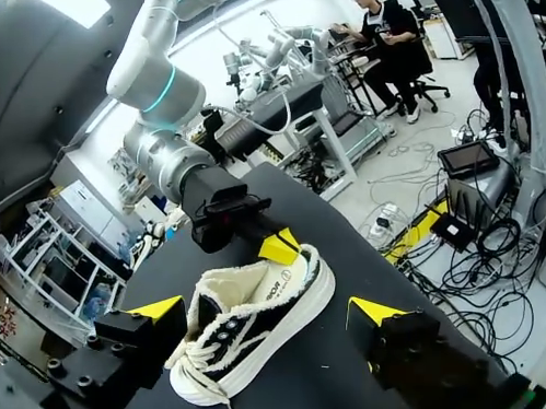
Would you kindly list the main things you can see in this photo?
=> I can see a sneaker, black gripper parts with yellow tips, white robot arms, a dark table, shelves, tangled cables, electronic equipment, and people near office chairs.
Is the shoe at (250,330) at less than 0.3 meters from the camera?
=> Yes
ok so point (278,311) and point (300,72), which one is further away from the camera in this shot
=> Point (300,72)
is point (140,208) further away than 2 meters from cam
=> Yes
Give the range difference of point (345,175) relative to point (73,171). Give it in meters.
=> -1.63 meters
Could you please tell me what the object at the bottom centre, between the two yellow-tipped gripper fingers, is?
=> A black and white shoe
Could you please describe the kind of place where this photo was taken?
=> It appears to be an indoor robotics lab or workshop with a pale floor and bright ceiling lights.
